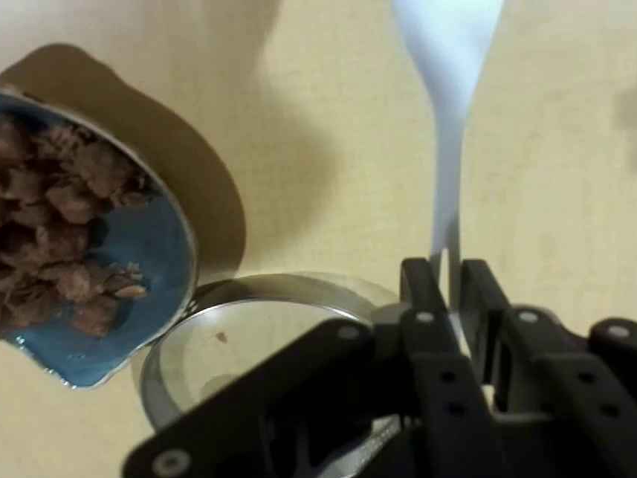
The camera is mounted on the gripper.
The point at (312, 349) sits 11.4 cm from the camera.
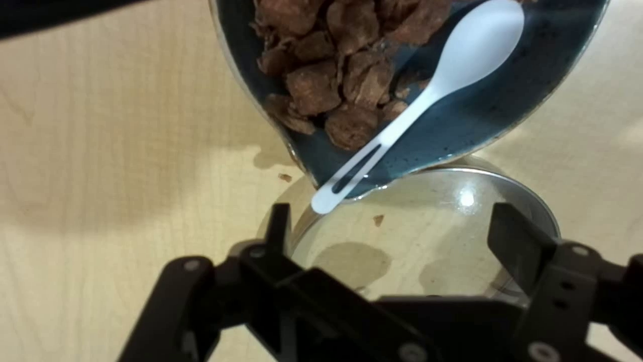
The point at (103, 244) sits 27.1 cm from the camera.
